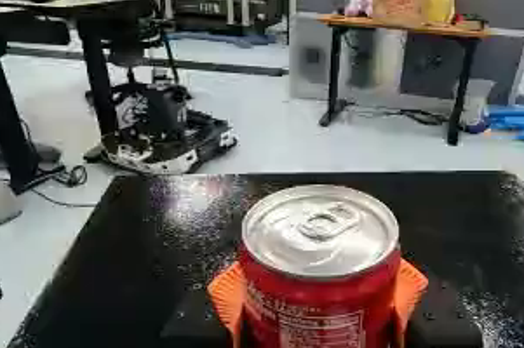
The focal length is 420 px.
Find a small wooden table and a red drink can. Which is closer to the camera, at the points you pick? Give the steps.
Small wooden table: at (416, 28), depth ~ 229.7 cm
Red drink can: at (314, 347), depth ~ 14.7 cm
Depths: 14.7 < 229.7
Answer: red drink can
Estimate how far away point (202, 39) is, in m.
5.555
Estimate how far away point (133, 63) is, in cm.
282.3
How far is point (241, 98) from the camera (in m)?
3.471
